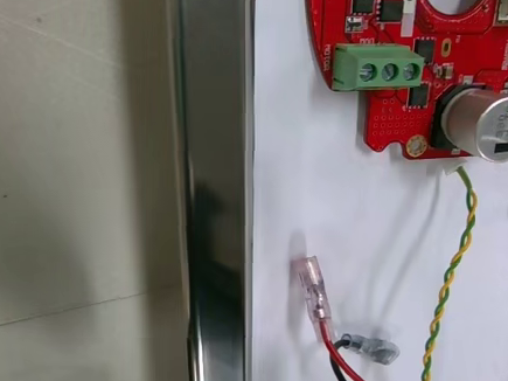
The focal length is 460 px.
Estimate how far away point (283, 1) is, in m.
0.107
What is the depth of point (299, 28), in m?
0.111
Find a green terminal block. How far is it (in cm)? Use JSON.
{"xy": [376, 66], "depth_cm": 10.9}
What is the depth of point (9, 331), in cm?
10.9
